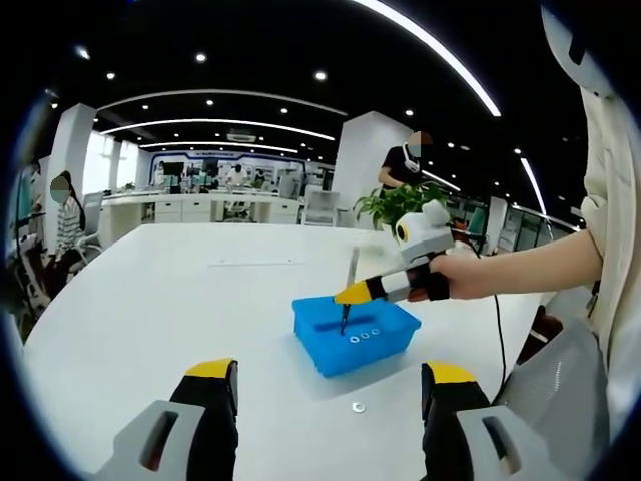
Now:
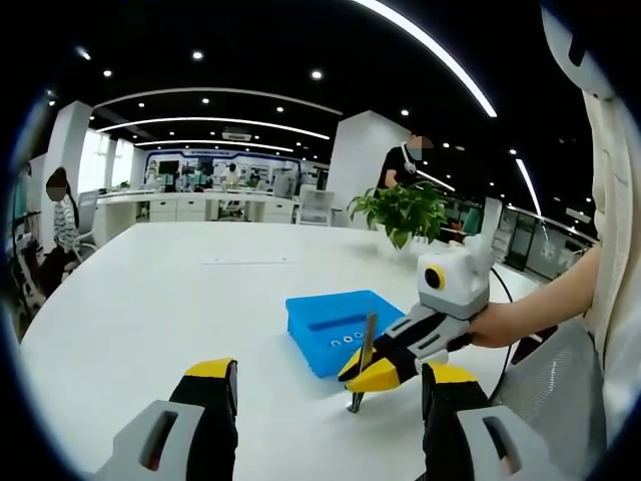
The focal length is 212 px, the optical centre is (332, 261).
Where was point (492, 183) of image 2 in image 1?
[497, 183]
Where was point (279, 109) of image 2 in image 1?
[284, 111]
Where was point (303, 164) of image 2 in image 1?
[309, 165]
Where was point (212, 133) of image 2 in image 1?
[217, 135]
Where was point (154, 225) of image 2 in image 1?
[160, 227]
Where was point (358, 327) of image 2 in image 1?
[364, 327]
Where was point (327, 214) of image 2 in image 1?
[332, 215]
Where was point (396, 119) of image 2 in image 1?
[400, 120]
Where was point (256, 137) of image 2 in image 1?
[261, 139]
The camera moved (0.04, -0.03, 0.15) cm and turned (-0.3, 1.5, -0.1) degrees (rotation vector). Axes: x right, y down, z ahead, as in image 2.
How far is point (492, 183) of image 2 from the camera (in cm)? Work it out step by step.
Same point in image 1: (497, 183)
Lens distortion: too large to triangulate
Estimated depth ≈ 397.0 cm
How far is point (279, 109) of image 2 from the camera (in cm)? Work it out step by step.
Same point in image 1: (284, 111)
Lens distortion: too large to triangulate
Estimated depth ≈ 341.1 cm
